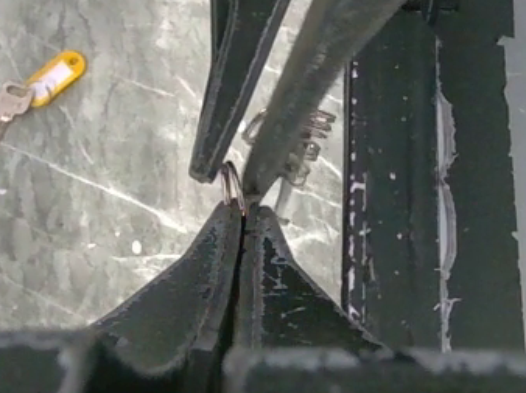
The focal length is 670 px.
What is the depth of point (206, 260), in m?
0.106
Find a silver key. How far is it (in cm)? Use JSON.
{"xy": [14, 95], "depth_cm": 45.2}
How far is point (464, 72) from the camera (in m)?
0.488
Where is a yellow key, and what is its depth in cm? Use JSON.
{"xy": [66, 69], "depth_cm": 45.8}
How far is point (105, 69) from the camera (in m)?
0.466
